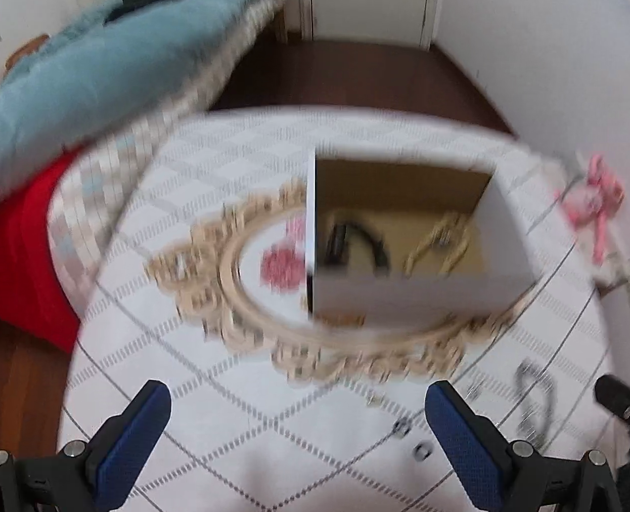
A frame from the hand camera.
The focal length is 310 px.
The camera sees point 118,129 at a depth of 375 mm.
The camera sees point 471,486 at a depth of 61 mm.
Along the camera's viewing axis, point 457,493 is 166 mm out.
